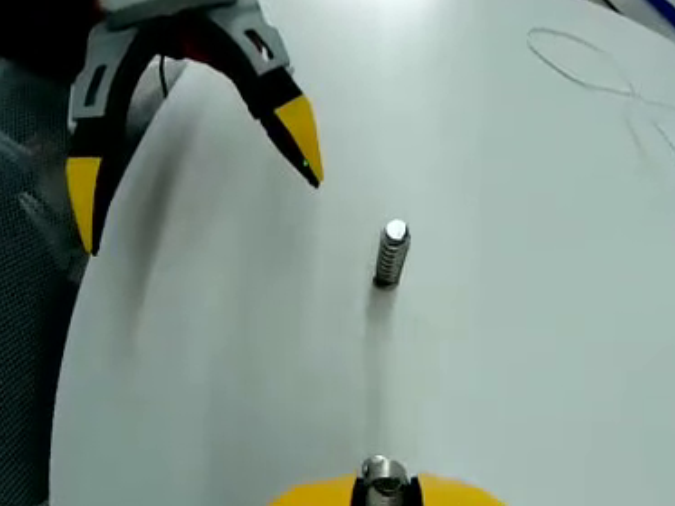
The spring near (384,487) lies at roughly 10.6 centimetres from the camera.
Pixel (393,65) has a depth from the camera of 35.5 centimetres.
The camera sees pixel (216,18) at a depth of 18.0 centimetres.
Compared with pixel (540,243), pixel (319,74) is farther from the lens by 9.4 centimetres.
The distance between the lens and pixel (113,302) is 23.6 centimetres.
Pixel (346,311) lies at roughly 23.0 centimetres from the camera.
